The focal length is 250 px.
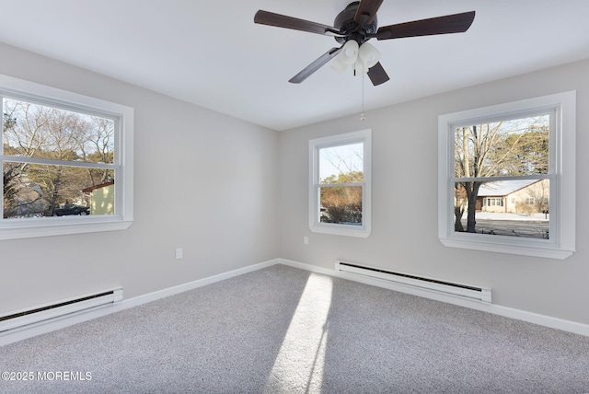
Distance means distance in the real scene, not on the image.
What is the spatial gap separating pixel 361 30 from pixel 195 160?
2.49m

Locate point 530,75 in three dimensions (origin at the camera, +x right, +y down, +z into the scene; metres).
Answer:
(2.24, -1.16, 2.39)

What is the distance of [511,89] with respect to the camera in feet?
8.14

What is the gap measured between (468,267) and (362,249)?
1.22 metres

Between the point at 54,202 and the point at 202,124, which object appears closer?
the point at 54,202

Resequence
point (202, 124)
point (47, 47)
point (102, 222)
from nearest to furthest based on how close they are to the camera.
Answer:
point (47, 47) → point (102, 222) → point (202, 124)

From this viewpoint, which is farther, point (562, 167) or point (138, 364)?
point (562, 167)

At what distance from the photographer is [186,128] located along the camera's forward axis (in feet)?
10.4

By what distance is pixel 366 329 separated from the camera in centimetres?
223

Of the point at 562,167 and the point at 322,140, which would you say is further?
the point at 322,140

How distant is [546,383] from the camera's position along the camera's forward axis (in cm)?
160

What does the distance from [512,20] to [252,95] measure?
2.31 m

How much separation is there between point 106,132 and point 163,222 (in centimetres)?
110

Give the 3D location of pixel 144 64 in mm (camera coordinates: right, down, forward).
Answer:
(-1369, -1202, 2289)

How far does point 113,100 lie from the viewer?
2.55 metres

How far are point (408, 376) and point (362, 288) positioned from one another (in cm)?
155

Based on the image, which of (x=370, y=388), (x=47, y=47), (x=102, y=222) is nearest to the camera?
(x=370, y=388)

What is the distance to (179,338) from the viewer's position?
6.82ft

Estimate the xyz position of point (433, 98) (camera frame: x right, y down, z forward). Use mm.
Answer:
(1605, -1136, 2916)

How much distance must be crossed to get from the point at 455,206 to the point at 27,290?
417 centimetres

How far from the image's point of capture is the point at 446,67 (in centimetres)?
230

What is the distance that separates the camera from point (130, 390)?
1518 mm

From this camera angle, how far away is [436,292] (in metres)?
2.85
